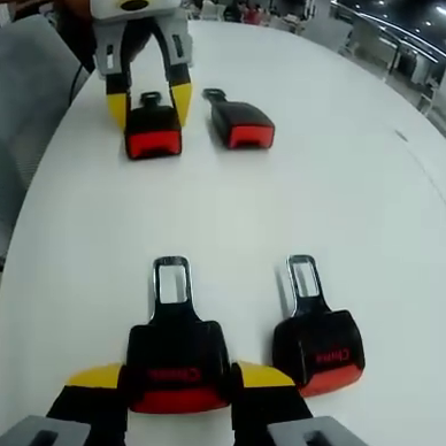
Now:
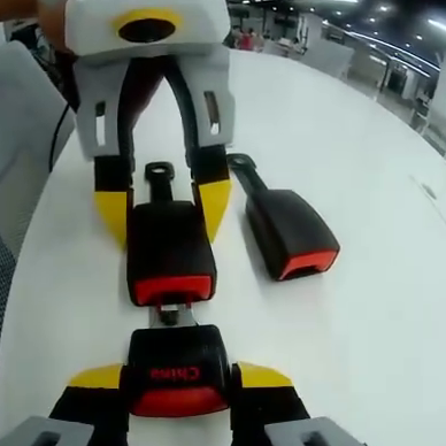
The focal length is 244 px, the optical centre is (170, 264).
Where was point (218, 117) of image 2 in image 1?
[182, 49]
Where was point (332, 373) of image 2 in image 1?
[276, 209]
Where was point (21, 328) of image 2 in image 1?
[44, 184]
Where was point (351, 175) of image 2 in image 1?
[315, 110]
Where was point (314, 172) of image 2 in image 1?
[278, 104]
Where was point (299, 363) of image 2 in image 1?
[245, 197]
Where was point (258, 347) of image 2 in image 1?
[212, 184]
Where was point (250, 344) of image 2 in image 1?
[206, 181]
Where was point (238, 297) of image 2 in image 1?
[200, 159]
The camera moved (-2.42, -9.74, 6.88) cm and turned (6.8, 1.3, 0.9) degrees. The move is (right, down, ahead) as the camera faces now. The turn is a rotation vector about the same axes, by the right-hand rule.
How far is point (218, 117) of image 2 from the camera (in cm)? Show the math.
Match in image 1: (182, 49)
Lens distortion: too large to triangulate
Depth by eye: about 12.8 cm
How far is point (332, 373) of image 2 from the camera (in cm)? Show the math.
Match in image 1: (276, 209)
Lens distortion: too large to triangulate
Depth by eye: about 12.5 cm
